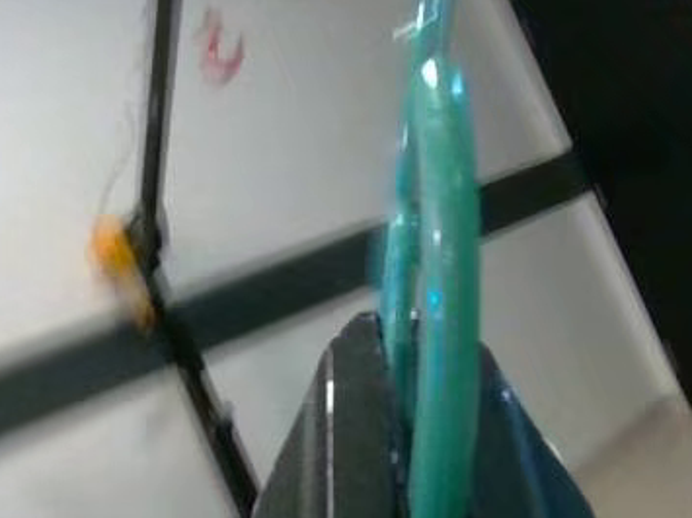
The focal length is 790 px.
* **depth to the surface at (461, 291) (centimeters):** 7
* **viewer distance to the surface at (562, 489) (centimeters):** 8
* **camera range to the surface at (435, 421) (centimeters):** 7
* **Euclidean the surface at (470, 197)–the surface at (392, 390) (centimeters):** 2
